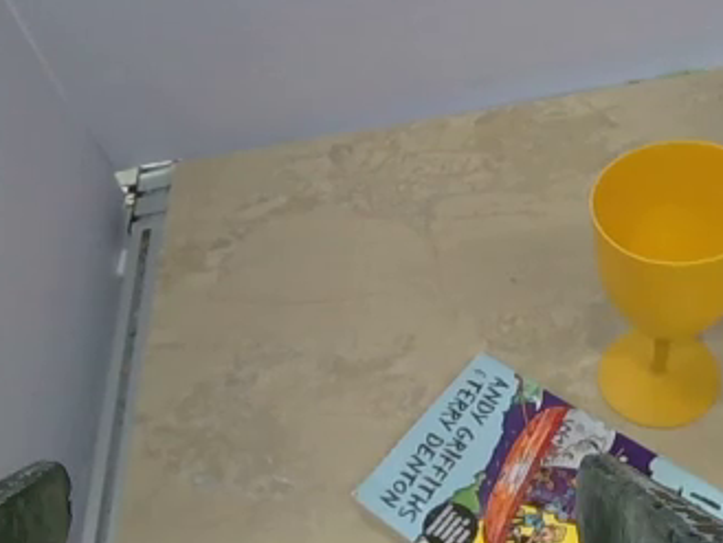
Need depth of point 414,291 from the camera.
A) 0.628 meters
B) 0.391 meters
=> A)
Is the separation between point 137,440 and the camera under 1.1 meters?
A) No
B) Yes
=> B)
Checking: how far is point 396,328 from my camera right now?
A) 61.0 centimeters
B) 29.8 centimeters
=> A)
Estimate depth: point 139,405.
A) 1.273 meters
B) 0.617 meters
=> B)
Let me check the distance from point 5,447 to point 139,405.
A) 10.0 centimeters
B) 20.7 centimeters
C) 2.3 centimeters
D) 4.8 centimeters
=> A)
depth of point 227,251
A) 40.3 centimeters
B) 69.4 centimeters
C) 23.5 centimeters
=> B)
